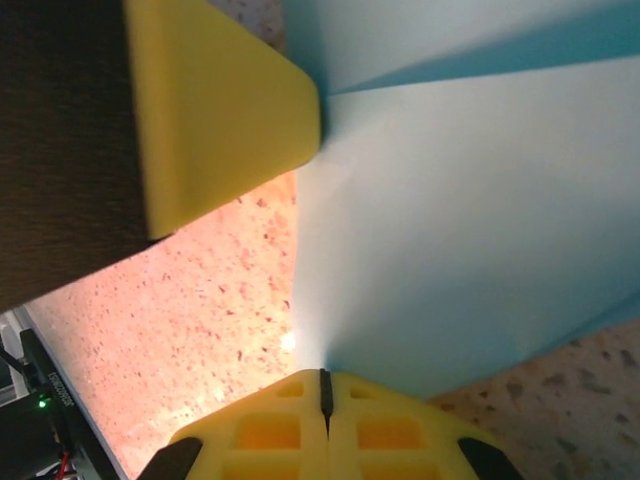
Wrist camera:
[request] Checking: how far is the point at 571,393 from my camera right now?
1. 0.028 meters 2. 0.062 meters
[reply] 2.
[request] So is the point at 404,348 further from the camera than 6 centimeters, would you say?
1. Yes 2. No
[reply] 1.
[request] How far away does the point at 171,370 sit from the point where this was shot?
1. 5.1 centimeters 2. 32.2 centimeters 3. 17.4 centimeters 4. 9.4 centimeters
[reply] 3.
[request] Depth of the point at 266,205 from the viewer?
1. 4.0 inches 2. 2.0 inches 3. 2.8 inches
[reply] 1.
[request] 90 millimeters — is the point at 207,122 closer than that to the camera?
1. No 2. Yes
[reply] 2.
